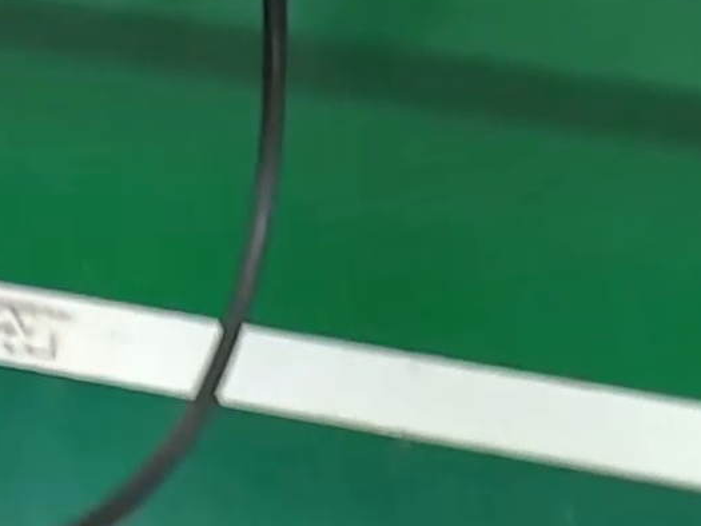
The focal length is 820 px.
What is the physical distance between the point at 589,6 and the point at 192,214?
37.1cm

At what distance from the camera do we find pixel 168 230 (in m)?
0.565

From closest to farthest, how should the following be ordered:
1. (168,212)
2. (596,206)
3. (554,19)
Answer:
(168,212) → (596,206) → (554,19)

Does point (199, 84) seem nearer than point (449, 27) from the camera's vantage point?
Yes

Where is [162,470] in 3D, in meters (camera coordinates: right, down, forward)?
(-0.043, 0.046, 0.180)

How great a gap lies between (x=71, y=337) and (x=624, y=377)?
15.87 inches

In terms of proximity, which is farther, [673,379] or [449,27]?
[449,27]

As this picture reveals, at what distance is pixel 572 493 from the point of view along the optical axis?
0.391m

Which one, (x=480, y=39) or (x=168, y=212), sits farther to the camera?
(x=480, y=39)

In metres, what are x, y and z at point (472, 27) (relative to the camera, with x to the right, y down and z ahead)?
(0.097, -0.202, 0.734)

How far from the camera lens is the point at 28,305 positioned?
1.283 feet

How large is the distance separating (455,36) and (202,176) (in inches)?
11.18

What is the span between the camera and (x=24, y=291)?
39.5cm

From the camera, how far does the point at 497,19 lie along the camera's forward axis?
28.81 inches

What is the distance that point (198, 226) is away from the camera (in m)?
0.573

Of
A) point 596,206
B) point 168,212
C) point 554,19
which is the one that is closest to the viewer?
point 168,212

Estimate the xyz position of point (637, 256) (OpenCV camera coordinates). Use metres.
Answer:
(0.191, -0.005, 0.627)

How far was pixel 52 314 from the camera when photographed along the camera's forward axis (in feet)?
1.286

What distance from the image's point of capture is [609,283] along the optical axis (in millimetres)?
639

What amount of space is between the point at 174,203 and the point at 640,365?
340 mm

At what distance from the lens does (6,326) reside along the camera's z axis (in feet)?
1.254

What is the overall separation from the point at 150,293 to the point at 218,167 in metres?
0.102

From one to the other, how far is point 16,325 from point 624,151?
44.4 cm
